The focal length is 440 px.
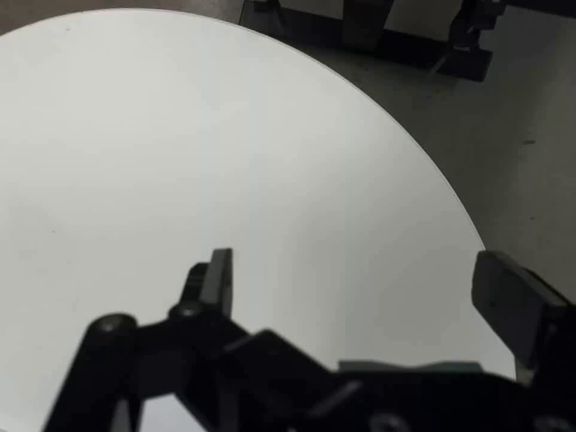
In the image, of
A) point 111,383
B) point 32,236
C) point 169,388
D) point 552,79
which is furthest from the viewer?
point 552,79

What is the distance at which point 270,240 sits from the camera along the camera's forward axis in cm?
49.9

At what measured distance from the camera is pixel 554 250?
1.28m

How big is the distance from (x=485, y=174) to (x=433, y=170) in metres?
0.92

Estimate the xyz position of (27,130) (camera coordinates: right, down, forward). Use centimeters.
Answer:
(-31.4, -10.3, 51.9)

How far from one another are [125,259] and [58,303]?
11.5 centimetres

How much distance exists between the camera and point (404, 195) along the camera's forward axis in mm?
469

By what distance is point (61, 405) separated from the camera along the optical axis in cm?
8.1

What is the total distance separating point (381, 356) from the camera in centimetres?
50.0

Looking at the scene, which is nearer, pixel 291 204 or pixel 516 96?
pixel 291 204

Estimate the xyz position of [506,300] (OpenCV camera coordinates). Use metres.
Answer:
(0.069, 0.027, 0.143)

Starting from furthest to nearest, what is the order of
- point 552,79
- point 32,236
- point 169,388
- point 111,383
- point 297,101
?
point 552,79 → point 32,236 → point 297,101 → point 169,388 → point 111,383

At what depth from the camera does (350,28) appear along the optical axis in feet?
3.77

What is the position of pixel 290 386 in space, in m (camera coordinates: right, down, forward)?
(0.000, 0.032, 0.083)

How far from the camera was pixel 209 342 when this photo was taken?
0.336ft

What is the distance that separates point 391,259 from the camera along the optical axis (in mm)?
481

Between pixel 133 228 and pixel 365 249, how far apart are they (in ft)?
0.90

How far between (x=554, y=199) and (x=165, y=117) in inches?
46.14

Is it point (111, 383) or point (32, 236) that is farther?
point (32, 236)

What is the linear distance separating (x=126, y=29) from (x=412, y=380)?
0.50m

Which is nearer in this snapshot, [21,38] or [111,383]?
[111,383]

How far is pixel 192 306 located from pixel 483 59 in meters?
1.32

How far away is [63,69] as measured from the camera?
19.67 inches
